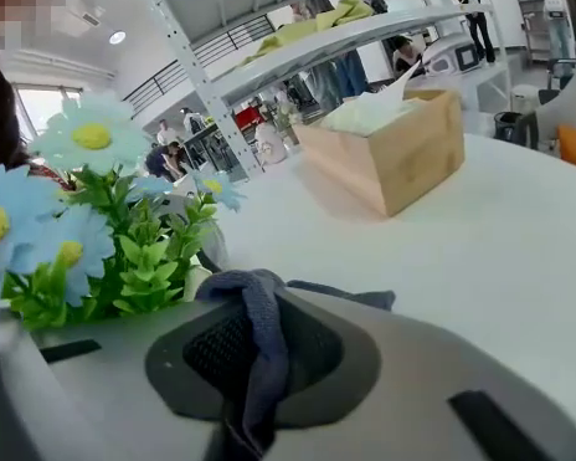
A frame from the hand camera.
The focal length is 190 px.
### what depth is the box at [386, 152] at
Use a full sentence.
The picture puts the box at [386, 152] at a depth of 5.1in.

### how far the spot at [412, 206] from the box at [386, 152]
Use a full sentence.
The spot at [412, 206] and the box at [386, 152] sit about 2.6in from each other.

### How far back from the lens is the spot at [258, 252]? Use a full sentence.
The estimated depth of the spot at [258, 252] from the camera is 8.9in.

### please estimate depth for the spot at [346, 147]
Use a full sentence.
Relative to the camera, the spot at [346, 147] sits at a depth of 6.3in.

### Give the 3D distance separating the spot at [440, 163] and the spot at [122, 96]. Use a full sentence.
The spot at [122, 96] lies at a distance from the spot at [440, 163] of about 342.1in.

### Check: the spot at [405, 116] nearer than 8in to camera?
yes

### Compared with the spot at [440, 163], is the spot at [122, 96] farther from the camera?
yes

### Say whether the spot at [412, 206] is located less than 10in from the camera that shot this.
yes

